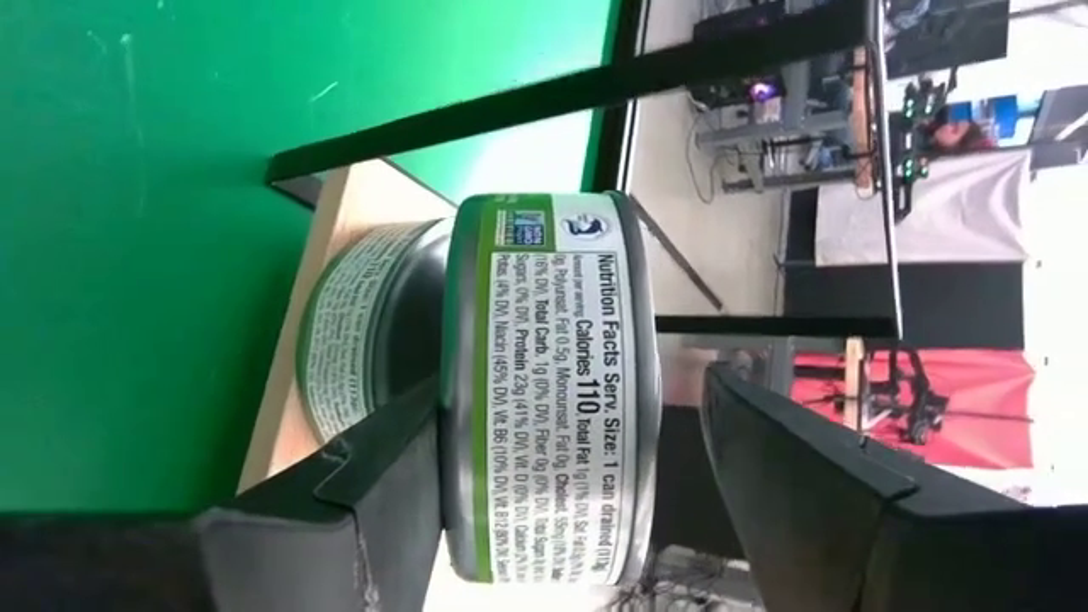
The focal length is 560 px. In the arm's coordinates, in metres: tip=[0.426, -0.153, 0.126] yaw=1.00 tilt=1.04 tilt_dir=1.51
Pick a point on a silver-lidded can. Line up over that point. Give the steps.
Silver-lidded can: at (549, 340)
Where the gripper would land: (243, 376)
Gap right in the image ≈ -0.018 m, ignoring height (the point only appears right of the landing spot because of the viewpoint)
Gap up in the image ≈ 0.011 m
Image right, in the arm's axes = (cos(yaw), sin(yaw)) = (cos(1.00), sin(1.00)) = (0.540, 0.841)
Image up, in the arm's axes = (-sin(yaw), cos(yaw)) = (-0.841, 0.540)
Move = gap right × image right + gap up × image up = -0.018 × (0.540, 0.841) + 0.011 × (-0.841, 0.540) = (-0.019, -0.009) m
New position = tip + move = (0.426, -0.153) + (-0.019, -0.009) = (0.407, -0.162) m
Distance to move = √((-0.019)² + (-0.009)²) = 0.021 m
Lined up already (within 0.02 m)? 0.021 ≥ 0.02, so no
